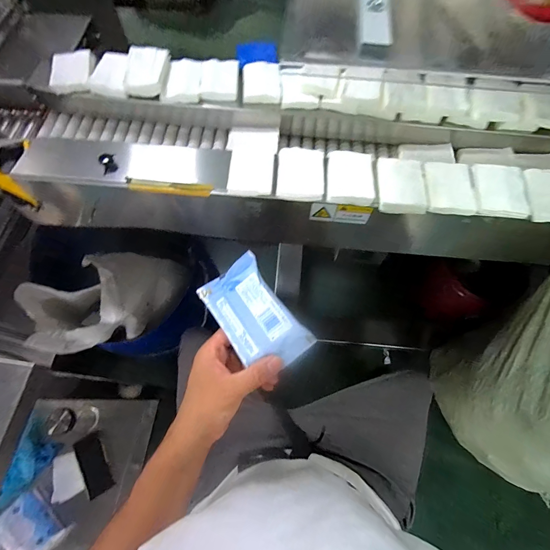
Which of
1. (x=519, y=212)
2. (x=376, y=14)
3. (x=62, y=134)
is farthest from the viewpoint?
(x=62, y=134)

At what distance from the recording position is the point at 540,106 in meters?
0.55

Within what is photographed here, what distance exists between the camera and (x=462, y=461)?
116.8cm

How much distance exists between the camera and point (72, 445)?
2.785 ft

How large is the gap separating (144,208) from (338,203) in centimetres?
63.2

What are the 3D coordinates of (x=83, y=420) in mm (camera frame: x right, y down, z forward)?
(-571, 434, 895)

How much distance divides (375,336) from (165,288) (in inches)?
36.70

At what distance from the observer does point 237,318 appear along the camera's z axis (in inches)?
14.15

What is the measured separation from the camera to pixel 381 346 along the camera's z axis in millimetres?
1317

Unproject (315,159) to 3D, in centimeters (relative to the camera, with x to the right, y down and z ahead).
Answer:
(6.9, -20.0, 51.9)

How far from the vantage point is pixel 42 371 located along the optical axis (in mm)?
426

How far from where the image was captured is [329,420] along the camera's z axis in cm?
59.7

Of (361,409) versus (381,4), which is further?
(361,409)

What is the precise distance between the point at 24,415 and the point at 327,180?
1.832ft

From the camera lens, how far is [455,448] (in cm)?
120.0

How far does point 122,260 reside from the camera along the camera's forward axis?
804 mm

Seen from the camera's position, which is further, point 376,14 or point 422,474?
point 422,474

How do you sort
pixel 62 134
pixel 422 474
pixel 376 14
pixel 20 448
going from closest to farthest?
pixel 376 14 → pixel 62 134 → pixel 20 448 → pixel 422 474

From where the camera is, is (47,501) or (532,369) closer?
(532,369)

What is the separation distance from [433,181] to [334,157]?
171 mm

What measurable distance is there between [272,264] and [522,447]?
0.94m

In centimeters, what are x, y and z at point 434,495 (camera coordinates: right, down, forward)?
(64.0, 88.5, 120.1)

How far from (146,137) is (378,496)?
0.82 metres
